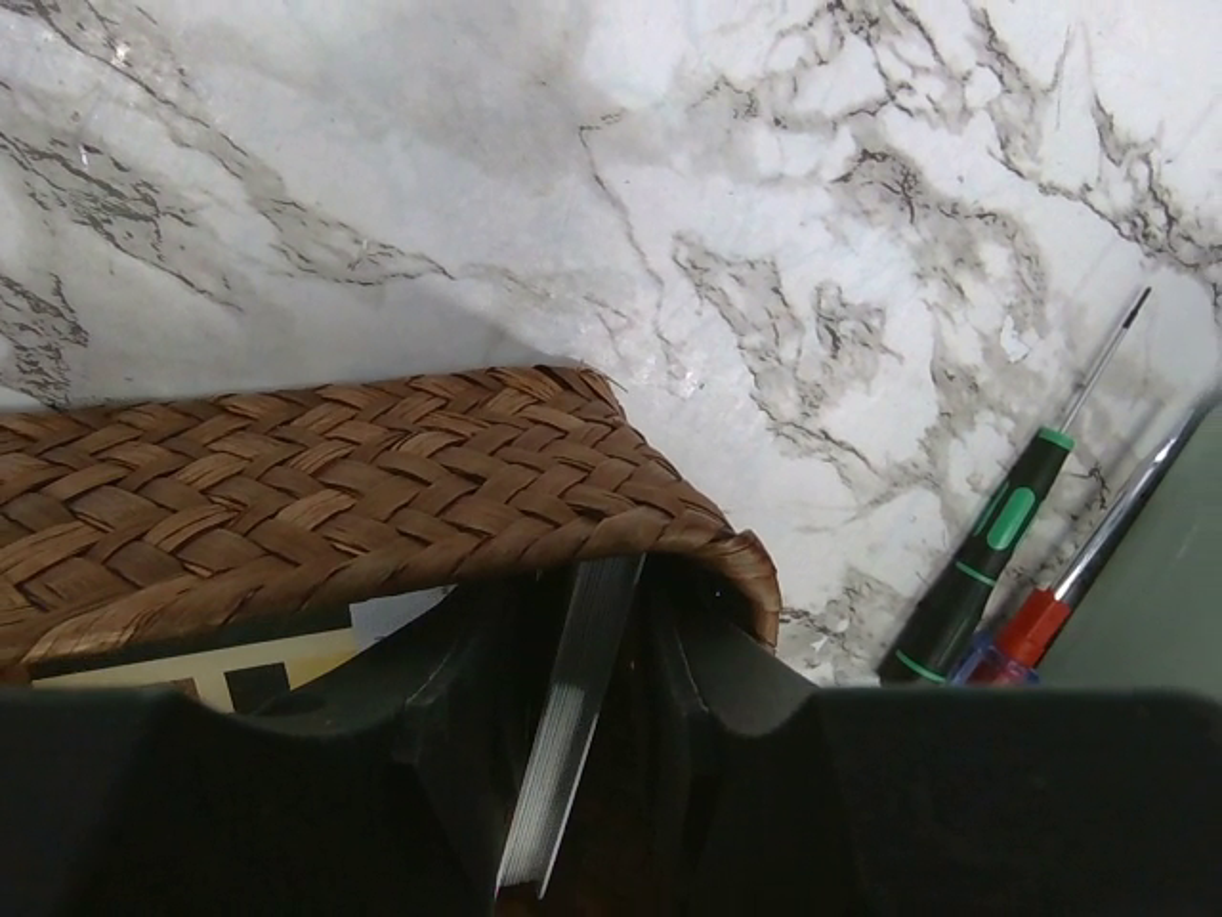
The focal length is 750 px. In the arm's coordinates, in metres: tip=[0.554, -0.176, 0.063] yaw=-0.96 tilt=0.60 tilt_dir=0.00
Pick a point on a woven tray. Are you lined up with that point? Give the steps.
Woven tray: pixel (184, 516)
Spot straight below the gripper: (583, 562)
Gap right in the picture: about -0.065 m
Gap up in the picture: about 0.025 m
Picture right, in the arm's axes = (cos(yaw), sin(yaw)) = (cos(-0.96), sin(-0.96)) = (0.574, -0.819)
Picture up, in the arm's axes = (-sin(yaw), cos(yaw)) = (0.819, 0.574)
Move = gap right * picture right + gap up * picture up = -0.065 * (0.574, -0.819) + 0.025 * (0.819, 0.574) = (-0.017, 0.068) m
Goal = tip + move = (0.554, -0.176) + (-0.017, 0.068) = (0.537, -0.108) m
Length of the move = sqrt((-0.017)^2 + 0.068^2) = 0.070 m
Lined up (within 0.02 m)? 0.070 >= 0.02, so no
